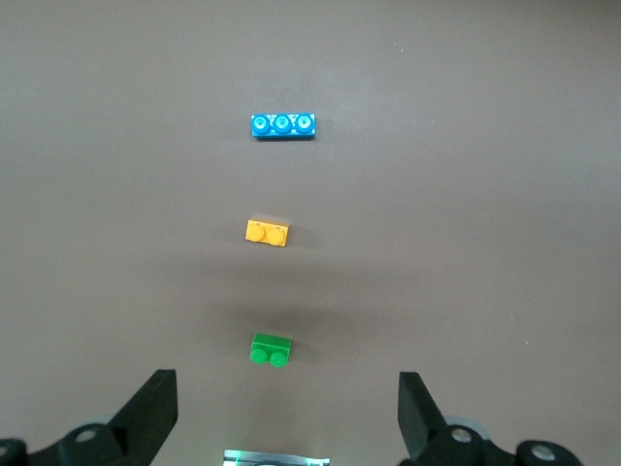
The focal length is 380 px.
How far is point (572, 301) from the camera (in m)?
0.64
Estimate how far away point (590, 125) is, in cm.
59.3
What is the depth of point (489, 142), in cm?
59.7
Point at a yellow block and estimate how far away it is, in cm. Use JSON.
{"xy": [259, 232], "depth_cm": 57.4}
